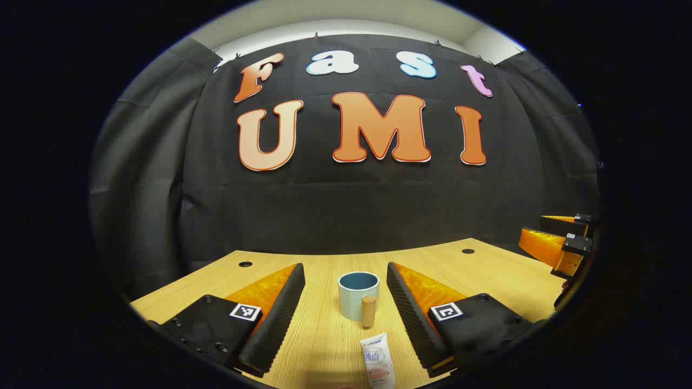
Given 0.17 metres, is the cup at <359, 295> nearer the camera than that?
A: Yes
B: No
B: No
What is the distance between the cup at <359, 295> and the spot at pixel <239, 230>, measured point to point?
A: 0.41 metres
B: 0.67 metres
B: 0.67 metres
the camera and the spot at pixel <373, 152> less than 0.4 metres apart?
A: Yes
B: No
B: No
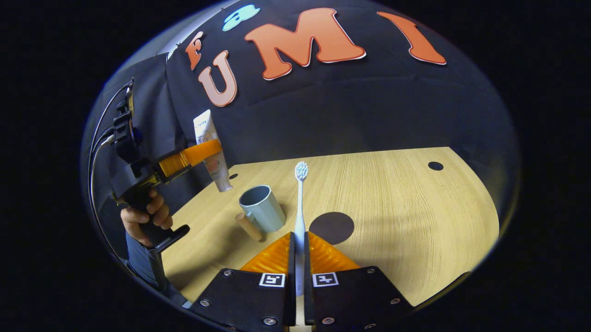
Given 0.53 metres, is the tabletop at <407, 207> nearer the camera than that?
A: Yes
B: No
A: Yes
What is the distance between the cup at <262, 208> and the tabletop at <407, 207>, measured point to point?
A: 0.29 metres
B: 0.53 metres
A: 0.29 metres
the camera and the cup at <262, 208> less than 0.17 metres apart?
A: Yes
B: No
B: No
